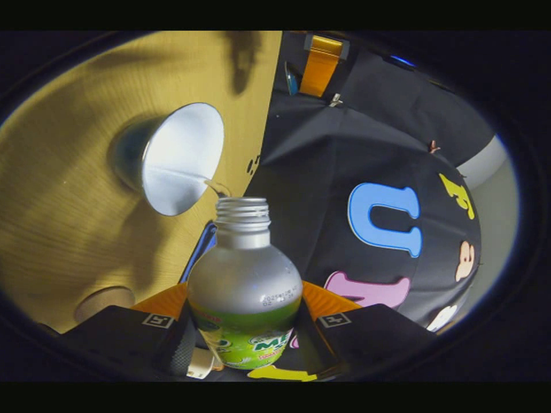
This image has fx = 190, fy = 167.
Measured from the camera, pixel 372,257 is 478 mm away.
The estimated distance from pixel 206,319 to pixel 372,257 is 537 mm.
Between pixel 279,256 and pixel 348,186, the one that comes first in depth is pixel 279,256.
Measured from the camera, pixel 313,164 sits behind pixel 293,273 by 538 mm.
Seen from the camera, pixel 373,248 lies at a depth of 492 mm.
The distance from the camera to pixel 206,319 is 70 mm.
